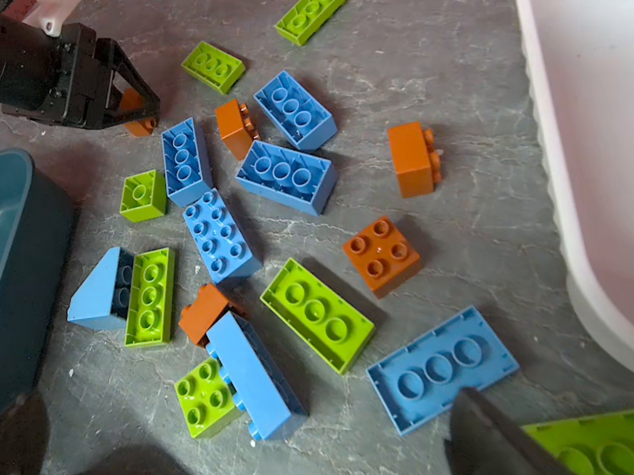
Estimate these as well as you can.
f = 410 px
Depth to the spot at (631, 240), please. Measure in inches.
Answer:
9.3 in
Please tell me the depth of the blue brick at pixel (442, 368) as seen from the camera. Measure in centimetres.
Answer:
23.1 cm
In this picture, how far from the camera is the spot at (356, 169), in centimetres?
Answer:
29.3 cm
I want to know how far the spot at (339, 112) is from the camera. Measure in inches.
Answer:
12.4 in
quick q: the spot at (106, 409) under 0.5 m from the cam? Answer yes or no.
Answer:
Yes
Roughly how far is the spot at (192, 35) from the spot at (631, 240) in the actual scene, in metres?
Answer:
0.384 m
